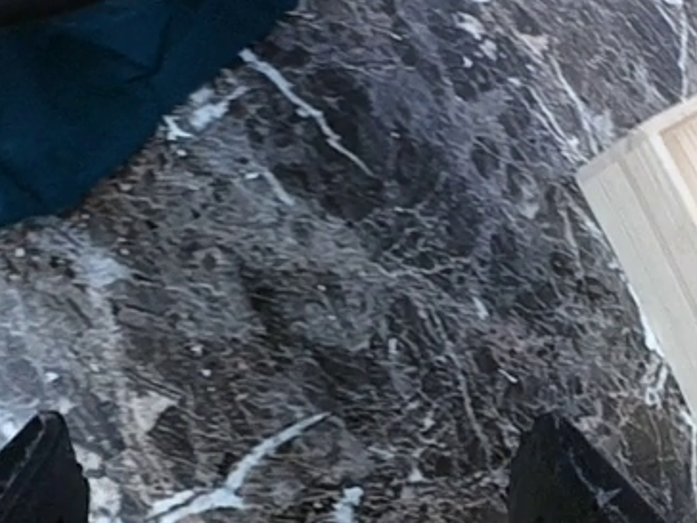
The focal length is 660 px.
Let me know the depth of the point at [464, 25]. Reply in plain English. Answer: From the viewpoint of this photo, the point at [464, 25] is 0.297 m away.
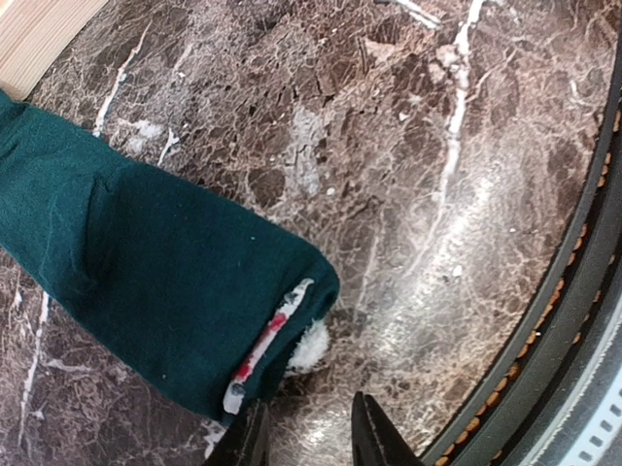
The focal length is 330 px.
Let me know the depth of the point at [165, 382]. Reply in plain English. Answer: From the viewpoint of this photo, the point at [165, 382] is 0.122 m away.
